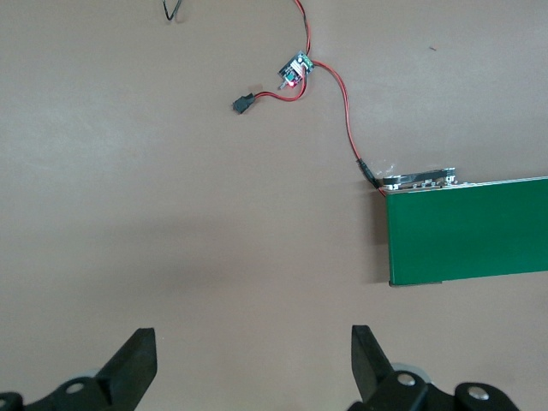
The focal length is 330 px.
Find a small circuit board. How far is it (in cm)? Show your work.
Pixel: (300, 66)
Edges: (282, 82), (308, 58)
Size in the image = √((308 - 282)² + (82 - 58)²) = 35 px
True size ≈ 5.5 cm
Distance = focal length · true size / size in the image = 330 · 5.5 / 35 = 51.9 cm
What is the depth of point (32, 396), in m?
0.661
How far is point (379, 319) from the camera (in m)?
0.617
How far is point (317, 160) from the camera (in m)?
0.570
